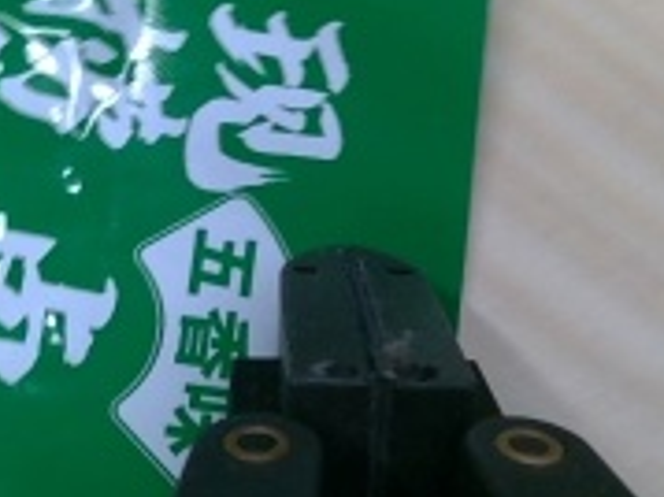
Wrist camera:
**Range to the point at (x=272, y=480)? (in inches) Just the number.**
2.5

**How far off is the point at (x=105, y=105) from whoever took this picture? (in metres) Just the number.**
0.136

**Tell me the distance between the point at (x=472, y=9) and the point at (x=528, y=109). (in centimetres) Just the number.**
2.1

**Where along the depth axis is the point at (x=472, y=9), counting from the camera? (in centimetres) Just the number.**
14.9

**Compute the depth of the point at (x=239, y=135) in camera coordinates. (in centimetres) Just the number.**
13.9

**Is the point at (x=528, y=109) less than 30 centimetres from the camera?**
Yes.

